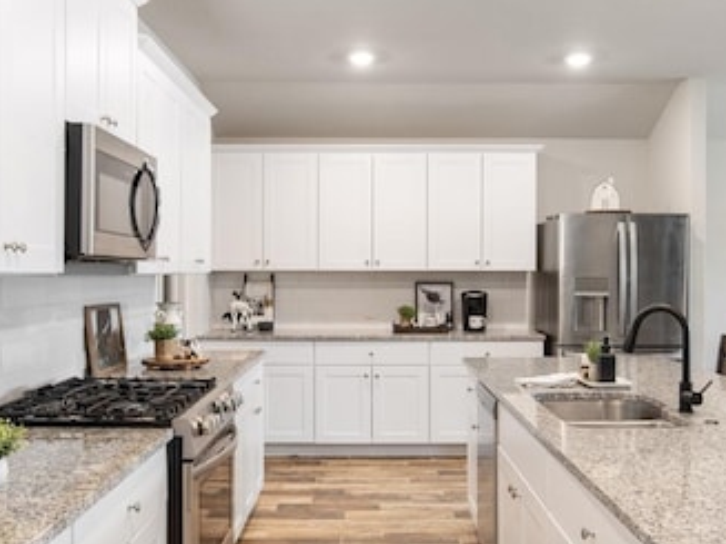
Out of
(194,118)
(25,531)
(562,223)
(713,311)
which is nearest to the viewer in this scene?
(25,531)

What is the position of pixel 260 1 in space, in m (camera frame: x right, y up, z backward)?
(-0.52, 1.37, -3.85)

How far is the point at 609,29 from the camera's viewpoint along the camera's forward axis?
4301mm

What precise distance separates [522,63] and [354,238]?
1.77 meters

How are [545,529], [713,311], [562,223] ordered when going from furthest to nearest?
1. [713,311]
2. [562,223]
3. [545,529]

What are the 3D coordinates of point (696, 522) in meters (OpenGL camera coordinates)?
(0.60, -0.46, -1.36)

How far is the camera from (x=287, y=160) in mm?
5745

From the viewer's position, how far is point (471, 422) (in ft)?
12.7

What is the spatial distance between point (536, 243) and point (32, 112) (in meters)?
4.41

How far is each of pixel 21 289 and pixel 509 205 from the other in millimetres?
3910

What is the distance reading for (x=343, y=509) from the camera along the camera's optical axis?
427 centimetres

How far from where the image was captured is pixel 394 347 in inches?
215

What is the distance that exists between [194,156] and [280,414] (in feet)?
7.00

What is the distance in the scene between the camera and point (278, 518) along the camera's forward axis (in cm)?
411

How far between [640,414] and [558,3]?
7.25 feet

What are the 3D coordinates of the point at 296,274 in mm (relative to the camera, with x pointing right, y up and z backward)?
(-541, -20, -6145)

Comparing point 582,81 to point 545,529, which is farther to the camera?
point 582,81

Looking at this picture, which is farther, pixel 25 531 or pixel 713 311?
pixel 713 311

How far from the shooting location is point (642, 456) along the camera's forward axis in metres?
1.87

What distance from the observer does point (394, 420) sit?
5459mm

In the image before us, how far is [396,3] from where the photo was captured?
3867 mm

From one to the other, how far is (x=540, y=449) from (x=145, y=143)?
2.06 m

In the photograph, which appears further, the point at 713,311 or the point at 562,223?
the point at 713,311
